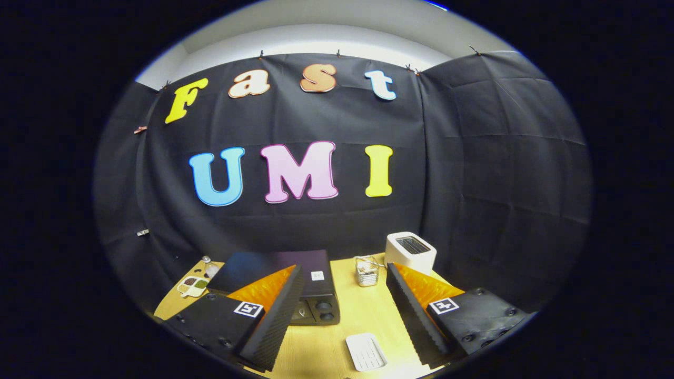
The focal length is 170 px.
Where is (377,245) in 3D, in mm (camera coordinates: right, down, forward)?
(209, 333, 968)

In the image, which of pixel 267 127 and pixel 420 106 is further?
pixel 420 106

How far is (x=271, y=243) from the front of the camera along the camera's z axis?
0.805 metres

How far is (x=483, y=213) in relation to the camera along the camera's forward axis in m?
0.722

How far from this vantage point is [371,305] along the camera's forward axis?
17.24 inches

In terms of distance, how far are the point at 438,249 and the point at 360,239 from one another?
0.580 metres

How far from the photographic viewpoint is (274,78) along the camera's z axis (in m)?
0.674

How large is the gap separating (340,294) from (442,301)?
556mm

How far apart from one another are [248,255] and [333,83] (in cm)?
104.2

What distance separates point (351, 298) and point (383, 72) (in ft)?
4.691

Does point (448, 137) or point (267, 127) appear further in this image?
point (448, 137)

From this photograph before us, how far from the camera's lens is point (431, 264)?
0.485 meters

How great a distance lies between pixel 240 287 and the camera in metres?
0.301

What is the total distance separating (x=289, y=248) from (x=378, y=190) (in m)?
0.600

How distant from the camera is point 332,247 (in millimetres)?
890

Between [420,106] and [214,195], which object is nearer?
[214,195]

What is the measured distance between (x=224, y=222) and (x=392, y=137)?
1068mm

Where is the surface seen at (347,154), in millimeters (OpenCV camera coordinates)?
(27, -247, 861)

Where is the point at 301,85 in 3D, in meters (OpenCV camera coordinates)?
(-0.218, -0.694, 0.735)

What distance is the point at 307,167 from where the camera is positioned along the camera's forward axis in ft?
2.665

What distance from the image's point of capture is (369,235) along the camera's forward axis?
3.100 feet
